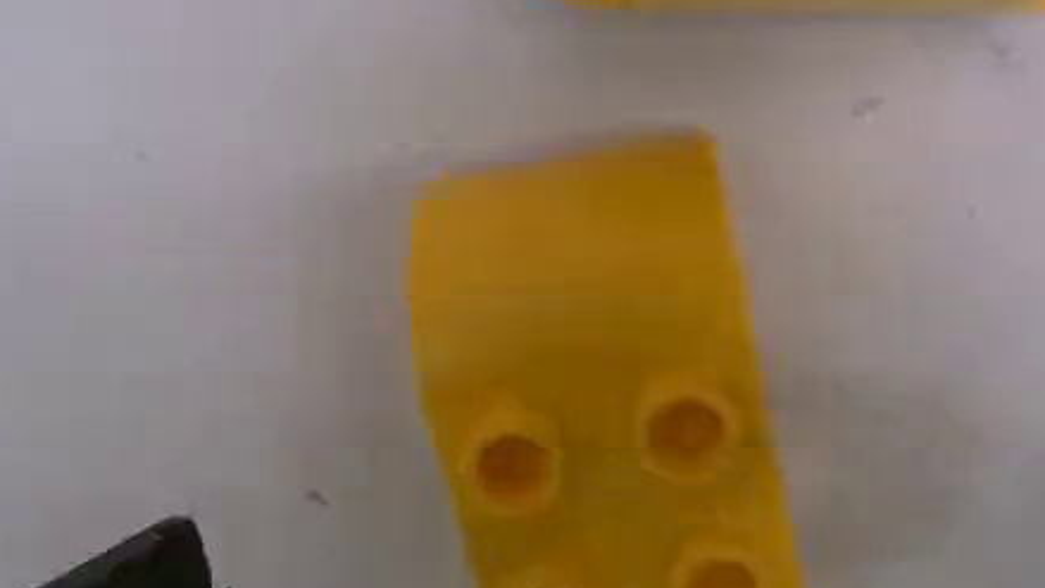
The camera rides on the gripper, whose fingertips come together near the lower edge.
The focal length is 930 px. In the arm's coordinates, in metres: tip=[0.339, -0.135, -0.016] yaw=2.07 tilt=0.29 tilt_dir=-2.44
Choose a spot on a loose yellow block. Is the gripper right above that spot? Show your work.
Loose yellow block: pixel (605, 420)
Going straight down, the gripper lands at: (665, 565)
Offset right in the picture: about -0.005 m
Offset up in the picture: about 0.018 m
Picture right, in the arm's axes = (cos(yaw), sin(yaw)) = (cos(2.07), sin(2.07)) = (-0.479, 0.878)
Picture up, in the arm's axes = (-sin(yaw), cos(yaw)) = (-0.878, -0.479)
Move = offset right * picture right + offset up * picture up = -0.005 * (-0.479, 0.878) + 0.018 * (-0.878, -0.479) = (-0.013, -0.013) m
New position = tip + move = (0.339, -0.135) + (-0.013, -0.013) = (0.326, -0.148) m
Distance to move = sqrt((-0.013)^2 + (-0.013)^2) = 0.018 m
Lined up (within 0.02 m)? 0.018 < 0.02, so yes
